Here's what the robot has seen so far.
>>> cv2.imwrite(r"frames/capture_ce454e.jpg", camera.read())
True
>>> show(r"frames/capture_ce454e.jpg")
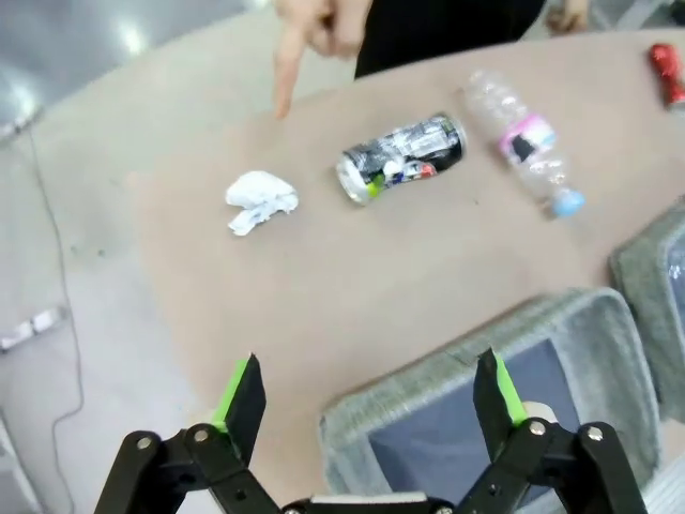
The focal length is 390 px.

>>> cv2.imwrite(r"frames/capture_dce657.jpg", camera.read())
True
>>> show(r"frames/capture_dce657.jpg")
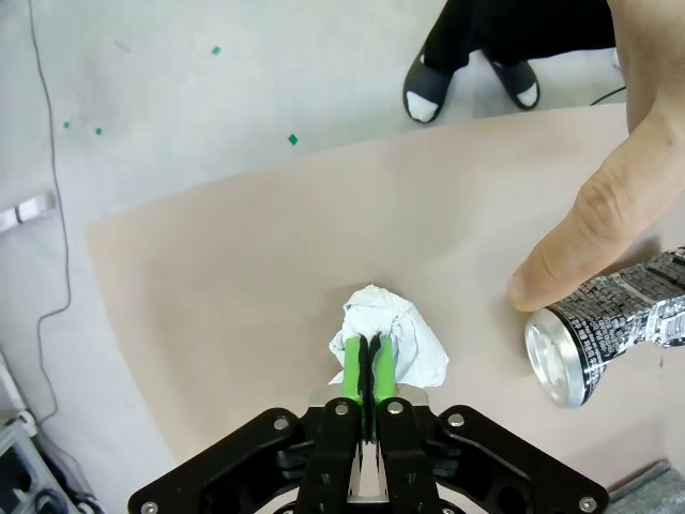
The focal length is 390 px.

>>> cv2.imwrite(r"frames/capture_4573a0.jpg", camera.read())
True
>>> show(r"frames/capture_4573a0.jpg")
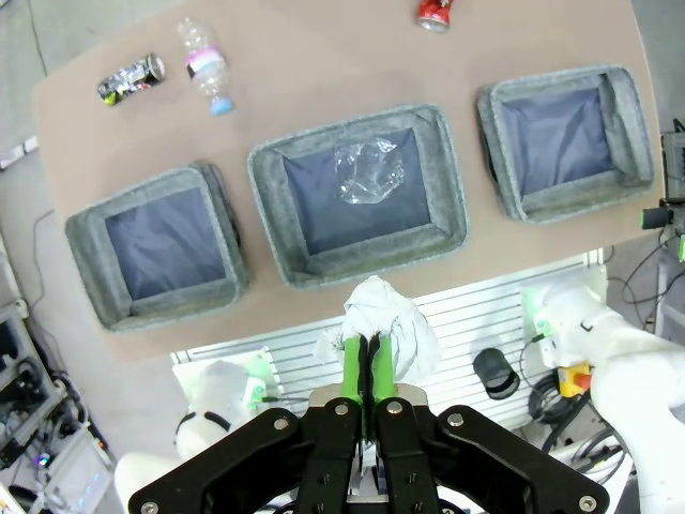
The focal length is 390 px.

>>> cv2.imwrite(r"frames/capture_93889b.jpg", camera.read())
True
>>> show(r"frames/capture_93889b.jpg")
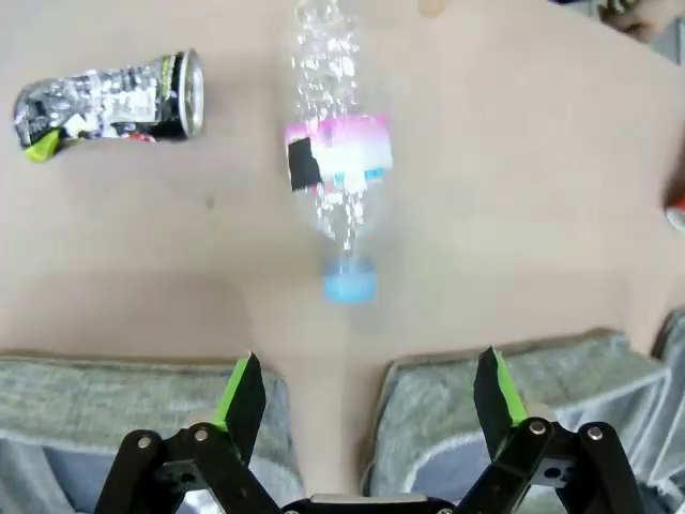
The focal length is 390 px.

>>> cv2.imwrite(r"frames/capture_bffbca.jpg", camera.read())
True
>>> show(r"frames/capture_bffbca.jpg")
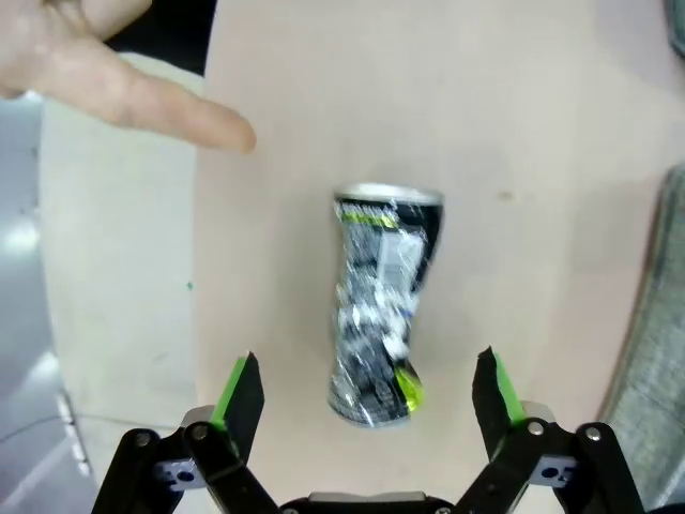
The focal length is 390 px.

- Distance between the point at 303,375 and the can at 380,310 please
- They're about 8.4 centimetres apart.
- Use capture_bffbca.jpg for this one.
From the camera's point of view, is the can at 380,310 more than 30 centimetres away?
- No.
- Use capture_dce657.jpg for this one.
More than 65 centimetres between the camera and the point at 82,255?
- Yes.
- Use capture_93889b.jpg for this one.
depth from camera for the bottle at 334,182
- The camera is 19.1 centimetres from the bottle at 334,182.
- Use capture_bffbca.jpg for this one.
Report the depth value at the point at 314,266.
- Approximately 20.9 centimetres.
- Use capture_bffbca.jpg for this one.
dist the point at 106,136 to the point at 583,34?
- approx 132.5 centimetres
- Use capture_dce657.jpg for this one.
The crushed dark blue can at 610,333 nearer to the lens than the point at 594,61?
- Yes.
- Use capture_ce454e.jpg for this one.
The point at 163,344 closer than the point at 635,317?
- No.
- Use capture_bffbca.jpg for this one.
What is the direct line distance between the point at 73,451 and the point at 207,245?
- It's about 196.7 centimetres.
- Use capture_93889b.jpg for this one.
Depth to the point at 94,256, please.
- Its depth is about 22.4 centimetres.
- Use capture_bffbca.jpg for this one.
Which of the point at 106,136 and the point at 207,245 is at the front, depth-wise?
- The closer one is the point at 207,245.
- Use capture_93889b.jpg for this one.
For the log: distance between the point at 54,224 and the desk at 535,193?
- roughly 34.8 centimetres
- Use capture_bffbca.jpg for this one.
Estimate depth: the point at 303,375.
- The depth is 22.5 centimetres.
